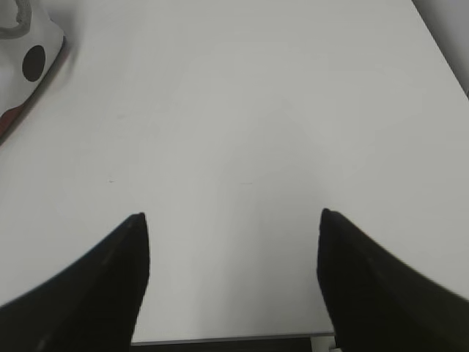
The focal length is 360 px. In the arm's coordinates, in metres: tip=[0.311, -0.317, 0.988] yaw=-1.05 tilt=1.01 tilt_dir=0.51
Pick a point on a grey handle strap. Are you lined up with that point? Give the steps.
Grey handle strap: at (18, 31)
Going straight down, the gripper lands at: (222, 338)
Gap right in the picture ≈ -0.234 m
Gap up in the picture ≈ 0.311 m
Picture right, in the arm's axes = (cos(yaw), sin(yaw)) = (cos(-1.05), sin(-1.05)) = (0.498, -0.867)
Picture up, in the arm's axes = (-sin(yaw), cos(yaw)) = (0.867, 0.498)
Move = gap right · picture right + gap up · picture up = -0.234 · (0.498, -0.867) + 0.311 · (0.867, 0.498) = (0.153, 0.358) m
Goal = tip + move = (0.311, -0.317) + (0.153, 0.358) = (0.464, 0.041) m
Distance to move = √(0.153² + 0.358²) = 0.389 m
Lined up (within 0.02 m)? 0.389 ≥ 0.02, so no
